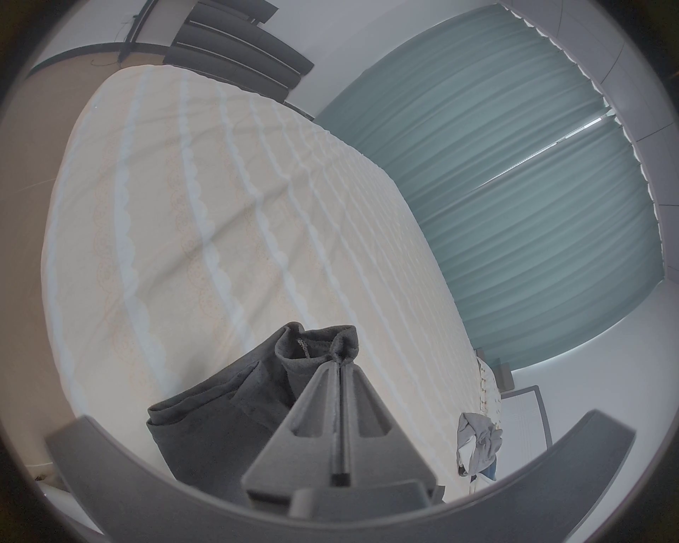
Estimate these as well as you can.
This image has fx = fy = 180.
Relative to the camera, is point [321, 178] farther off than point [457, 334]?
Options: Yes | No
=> No
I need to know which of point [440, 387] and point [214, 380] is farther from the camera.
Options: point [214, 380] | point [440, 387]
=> point [440, 387]
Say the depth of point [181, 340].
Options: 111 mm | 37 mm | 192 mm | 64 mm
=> 111 mm
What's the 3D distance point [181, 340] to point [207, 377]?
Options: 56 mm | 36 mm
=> 36 mm
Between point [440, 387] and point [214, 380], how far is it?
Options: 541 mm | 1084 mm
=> 541 mm
